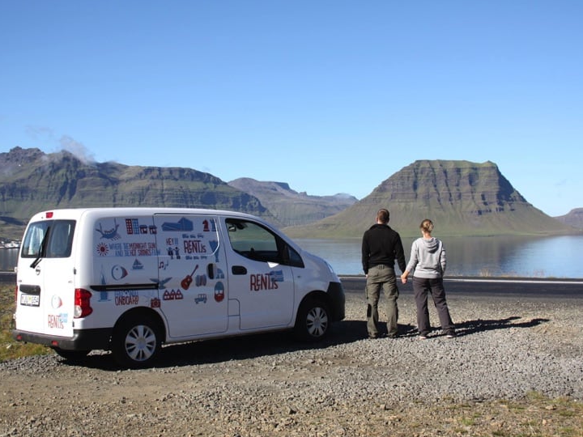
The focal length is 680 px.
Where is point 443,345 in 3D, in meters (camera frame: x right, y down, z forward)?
(2.33, 1.96, 10.36)

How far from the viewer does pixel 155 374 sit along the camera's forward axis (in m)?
8.59

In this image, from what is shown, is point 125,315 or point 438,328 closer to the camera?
point 125,315

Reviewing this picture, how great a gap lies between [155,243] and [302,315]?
2.80 meters

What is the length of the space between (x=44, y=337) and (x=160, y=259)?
1794 millimetres

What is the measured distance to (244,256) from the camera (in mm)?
10201

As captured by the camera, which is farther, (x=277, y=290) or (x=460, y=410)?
(x=277, y=290)

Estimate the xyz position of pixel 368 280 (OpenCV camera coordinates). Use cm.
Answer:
(130, 105, 1150)

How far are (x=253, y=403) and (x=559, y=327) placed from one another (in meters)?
7.10

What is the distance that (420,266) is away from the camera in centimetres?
1115

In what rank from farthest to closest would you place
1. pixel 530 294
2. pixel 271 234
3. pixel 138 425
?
pixel 530 294, pixel 271 234, pixel 138 425

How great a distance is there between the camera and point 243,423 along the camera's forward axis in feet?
20.0

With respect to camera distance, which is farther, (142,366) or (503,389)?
(142,366)

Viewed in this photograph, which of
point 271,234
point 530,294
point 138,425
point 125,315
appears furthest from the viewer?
point 530,294

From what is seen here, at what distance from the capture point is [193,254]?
9.62 meters

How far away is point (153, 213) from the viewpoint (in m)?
9.44

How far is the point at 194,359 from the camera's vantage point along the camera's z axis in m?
9.71

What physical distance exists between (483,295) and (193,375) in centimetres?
1134

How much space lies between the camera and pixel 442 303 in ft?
36.4

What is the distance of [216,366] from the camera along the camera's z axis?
914 cm

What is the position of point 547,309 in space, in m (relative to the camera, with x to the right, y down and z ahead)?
(5.60, 1.99, 14.70)

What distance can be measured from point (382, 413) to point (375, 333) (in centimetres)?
485

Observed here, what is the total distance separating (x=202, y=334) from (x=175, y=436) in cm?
391
